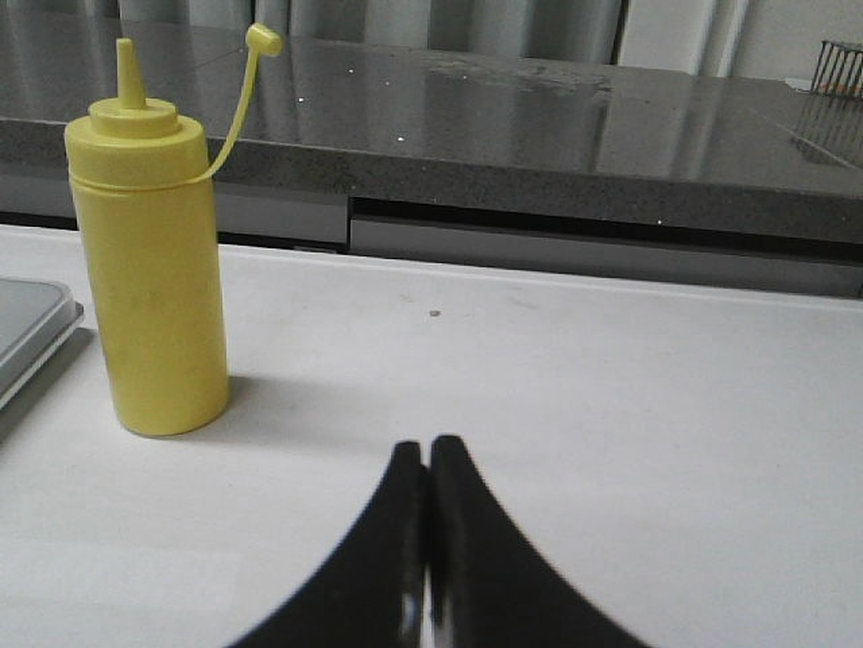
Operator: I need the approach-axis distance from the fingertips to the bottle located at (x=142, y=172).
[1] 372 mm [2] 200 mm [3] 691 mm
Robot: [2] 200 mm
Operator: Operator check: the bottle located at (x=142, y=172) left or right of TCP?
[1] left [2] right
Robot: [1] left
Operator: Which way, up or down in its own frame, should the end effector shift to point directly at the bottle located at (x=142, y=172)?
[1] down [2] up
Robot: [2] up
